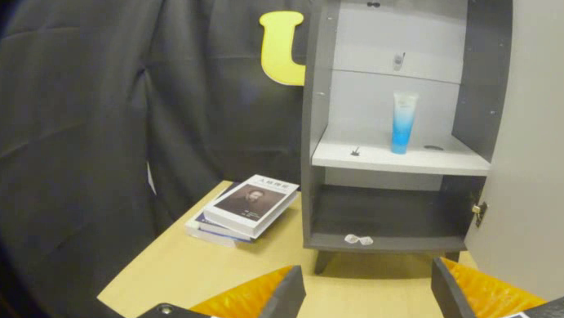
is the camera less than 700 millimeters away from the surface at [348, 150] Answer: yep
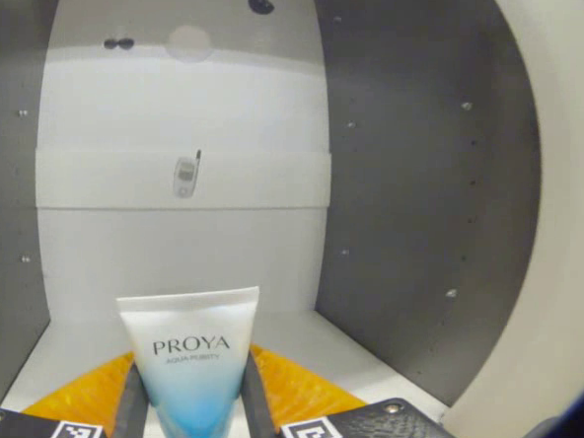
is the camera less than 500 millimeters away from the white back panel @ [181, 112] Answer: yep
